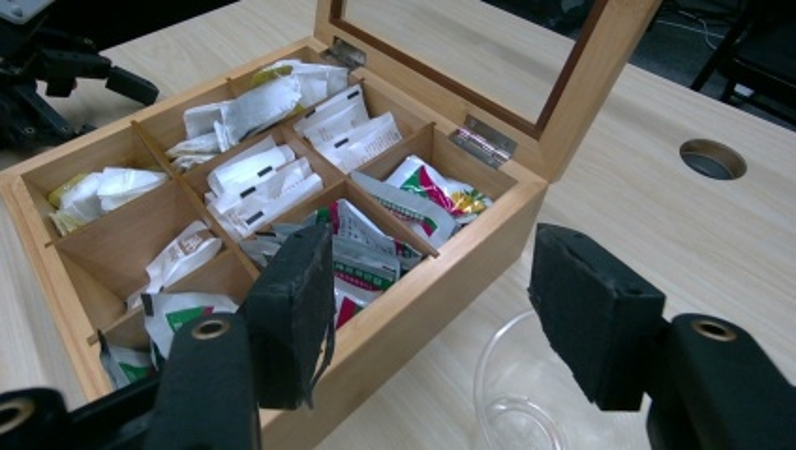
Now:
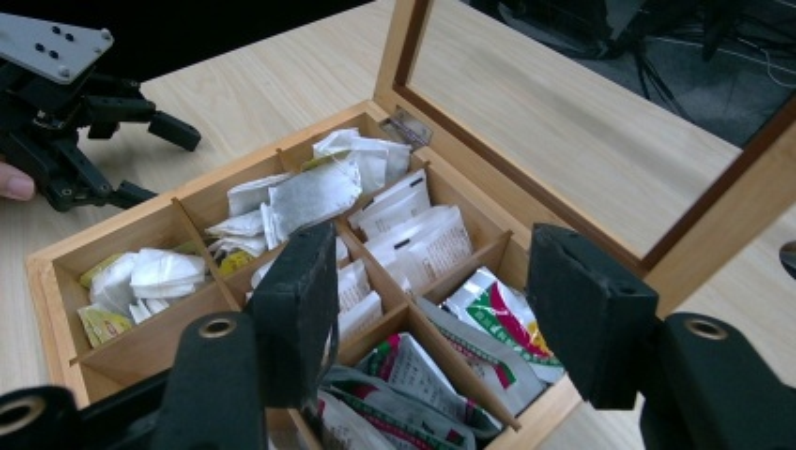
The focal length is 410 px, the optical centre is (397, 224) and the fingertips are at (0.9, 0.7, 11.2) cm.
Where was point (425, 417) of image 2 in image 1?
[359, 252]
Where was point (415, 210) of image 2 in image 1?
[355, 122]
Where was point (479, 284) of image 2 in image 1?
[410, 168]
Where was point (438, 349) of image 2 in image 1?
[371, 209]
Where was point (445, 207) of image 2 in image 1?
[381, 116]
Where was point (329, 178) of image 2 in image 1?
[273, 90]
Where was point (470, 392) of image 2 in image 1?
[396, 233]
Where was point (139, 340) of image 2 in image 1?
[109, 230]
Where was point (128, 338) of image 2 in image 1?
[98, 226]
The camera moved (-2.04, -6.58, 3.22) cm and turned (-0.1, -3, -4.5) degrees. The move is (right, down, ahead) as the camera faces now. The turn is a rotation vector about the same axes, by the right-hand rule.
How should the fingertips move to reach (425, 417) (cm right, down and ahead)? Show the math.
In image 1: (359, 252)
Lens distortion: small
Corrected for the turn = (359, 252) rotated by (0.1, 3, 4.5) degrees = (379, 249)
Parallax in y = 249 − 417 = -168 px
Pixels from centre = 249 − 224 = 25 px
Depth = (focal length × move down − pixels from centre × move ahead) ÷ parallax = (410 × (-6.58) − 25 × 3.22) ÷ (-168) = (-2697.8 − 80.5) ÷ (-168) = -2778.3 ÷ (-168) = 16.5 cm
Right of the camera = (x − centre x) × depth ÷ focal length = (425 − 397) × 16.5 ÷ 410 = 1.1 cm
Down from the camera = (y − centre y) × depth ÷ focal length = (417 − 224) × 16.5 ÷ 410 = 7.8 cm
Offset = (right, down, depth) − fingertips = (1.1, 7.8, 16.5) − (0.9, 0.7, 11.2) = (0.2, 7.1, 5.3) cm
Between the fingers? no
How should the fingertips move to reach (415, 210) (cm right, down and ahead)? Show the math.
In image 1: (355, 122)
Lens distortion: small
Corrected for the turn = (355, 122) rotated by (0.1, 3, 4.5) degrees = (385, 119)
Parallax in y = 119 − 210 = -91 px
Pixels from centre = 119 − 224 = -105 px
Depth = (focal length × move down − pixels from centre × move ahead) ÷ parallax = (410 × (-6.58) − (-105) × 3.22) ÷ (-91) = (-2697.8 − (-338.1)) ÷ (-91) = -2359.7 ÷ (-91) = 25.9 cm
Right of the camera = (x − centre x) × depth ÷ focal length = (415 − 397) × 25.9 ÷ 410 = 1.1 cm
Down from the camera = (y − centre y) × depth ÷ focal length = (210 − 224) × 25.9 ÷ 410 = -0.9 cm
Offset = (right, down, depth) − fingertips = (1.1, -0.9, 25.9) − (0.9, 0.7, 11.2) = (0.2, -1.6, 14.7) cm
Between the fingers? no
